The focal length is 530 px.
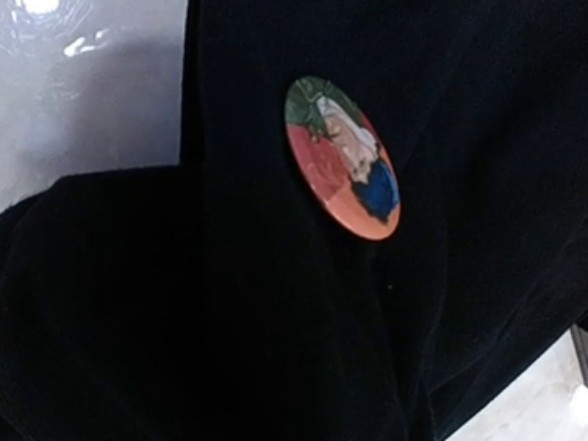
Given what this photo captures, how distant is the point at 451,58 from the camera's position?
0.523ft

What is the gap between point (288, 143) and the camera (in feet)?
0.378

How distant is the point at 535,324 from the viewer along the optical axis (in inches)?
8.99

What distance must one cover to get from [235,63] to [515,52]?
112 mm

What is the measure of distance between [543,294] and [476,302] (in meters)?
0.054

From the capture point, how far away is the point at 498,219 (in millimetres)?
186

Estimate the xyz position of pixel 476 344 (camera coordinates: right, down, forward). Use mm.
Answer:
(68, 45, 193)

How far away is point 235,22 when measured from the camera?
12.9 centimetres

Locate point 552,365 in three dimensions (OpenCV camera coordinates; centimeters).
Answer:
(13.8, 7.4, 26.2)

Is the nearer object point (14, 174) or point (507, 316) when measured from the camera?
point (14, 174)

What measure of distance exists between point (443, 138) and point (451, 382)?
98mm

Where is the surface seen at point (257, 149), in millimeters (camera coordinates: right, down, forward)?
(-7, -14, 111)

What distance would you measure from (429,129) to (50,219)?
0.376 ft

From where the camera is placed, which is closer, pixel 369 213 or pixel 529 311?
pixel 369 213

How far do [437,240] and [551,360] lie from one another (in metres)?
0.148

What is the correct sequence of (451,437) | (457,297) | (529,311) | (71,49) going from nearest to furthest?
1. (71,49)
2. (457,297)
3. (529,311)
4. (451,437)

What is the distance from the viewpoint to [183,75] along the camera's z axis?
0.157 meters

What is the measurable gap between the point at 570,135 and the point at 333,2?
106 mm

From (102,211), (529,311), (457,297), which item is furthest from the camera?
(529,311)

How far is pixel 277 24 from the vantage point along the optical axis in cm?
13.8

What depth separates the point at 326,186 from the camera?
0.384 feet

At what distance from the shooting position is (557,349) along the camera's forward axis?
26.0 cm
